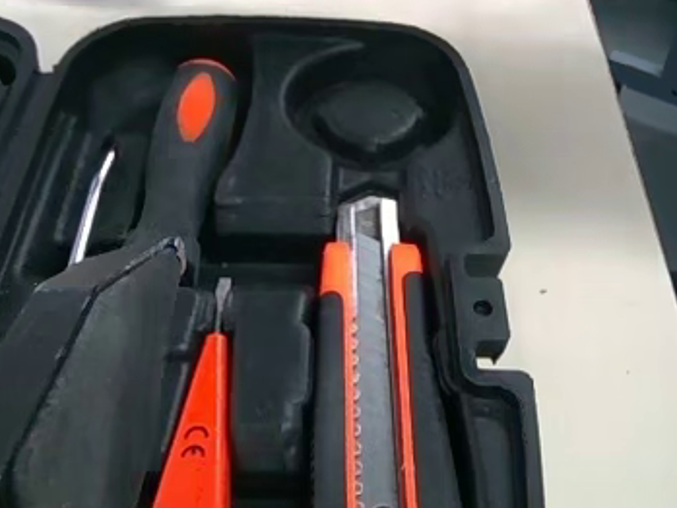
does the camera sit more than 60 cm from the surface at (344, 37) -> no
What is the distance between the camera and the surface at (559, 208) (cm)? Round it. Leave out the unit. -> 26
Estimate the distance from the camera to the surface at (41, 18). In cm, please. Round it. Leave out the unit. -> 30
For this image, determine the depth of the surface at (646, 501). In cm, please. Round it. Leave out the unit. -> 20
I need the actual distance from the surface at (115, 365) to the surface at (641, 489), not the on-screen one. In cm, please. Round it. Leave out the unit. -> 16
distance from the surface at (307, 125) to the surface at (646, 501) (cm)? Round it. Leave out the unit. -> 15
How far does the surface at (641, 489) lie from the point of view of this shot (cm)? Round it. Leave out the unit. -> 20
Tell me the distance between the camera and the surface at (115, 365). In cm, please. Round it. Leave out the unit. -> 8
